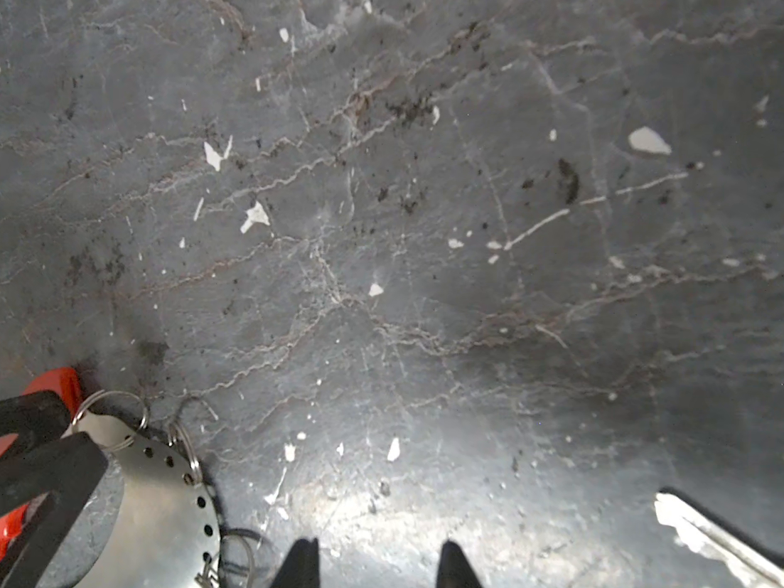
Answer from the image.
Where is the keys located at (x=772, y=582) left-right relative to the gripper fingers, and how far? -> 0.094 m right, roughly.
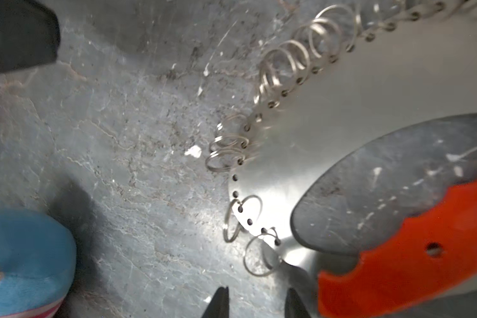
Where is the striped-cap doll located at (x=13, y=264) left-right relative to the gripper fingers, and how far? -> 0.148 m left, roughly.
